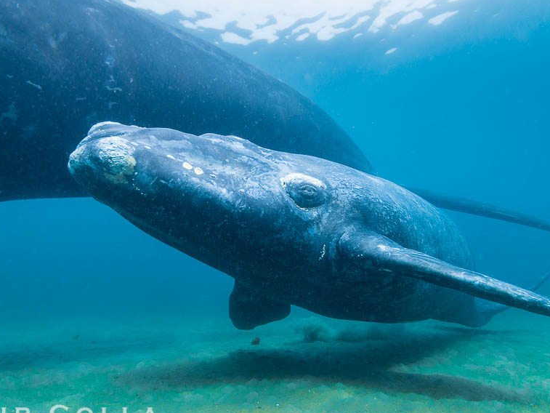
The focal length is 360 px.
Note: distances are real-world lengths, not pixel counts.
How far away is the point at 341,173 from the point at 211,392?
312 cm

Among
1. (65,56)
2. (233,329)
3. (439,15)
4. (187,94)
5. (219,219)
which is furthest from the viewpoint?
(439,15)

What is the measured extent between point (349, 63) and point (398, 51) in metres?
4.44

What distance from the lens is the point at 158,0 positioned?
23.4 m

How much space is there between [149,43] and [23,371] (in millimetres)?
5534

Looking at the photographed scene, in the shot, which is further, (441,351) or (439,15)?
(439,15)

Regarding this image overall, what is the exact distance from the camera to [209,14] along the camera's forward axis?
84.6ft

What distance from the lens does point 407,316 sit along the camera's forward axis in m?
5.25

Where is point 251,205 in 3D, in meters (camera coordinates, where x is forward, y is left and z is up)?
(3.55, 0.24, 0.01)

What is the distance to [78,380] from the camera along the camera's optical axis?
190 inches

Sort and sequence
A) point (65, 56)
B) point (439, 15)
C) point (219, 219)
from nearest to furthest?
point (219, 219) < point (65, 56) < point (439, 15)

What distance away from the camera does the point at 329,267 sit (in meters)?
4.01

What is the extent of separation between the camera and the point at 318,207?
4.04 metres

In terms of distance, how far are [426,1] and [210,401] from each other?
101ft

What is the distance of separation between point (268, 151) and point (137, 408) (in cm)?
324

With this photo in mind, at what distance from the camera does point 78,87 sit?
4.44 metres

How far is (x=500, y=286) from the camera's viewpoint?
312cm

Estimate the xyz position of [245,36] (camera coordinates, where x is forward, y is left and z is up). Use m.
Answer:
(29.50, 2.50, 13.64)

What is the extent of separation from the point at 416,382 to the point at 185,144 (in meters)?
3.87

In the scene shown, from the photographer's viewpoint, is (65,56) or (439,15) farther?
(439,15)

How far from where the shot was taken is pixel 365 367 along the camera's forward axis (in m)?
4.97

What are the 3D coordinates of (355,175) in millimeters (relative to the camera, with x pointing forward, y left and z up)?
(4908, -1059, 404)

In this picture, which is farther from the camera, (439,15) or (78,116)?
(439,15)
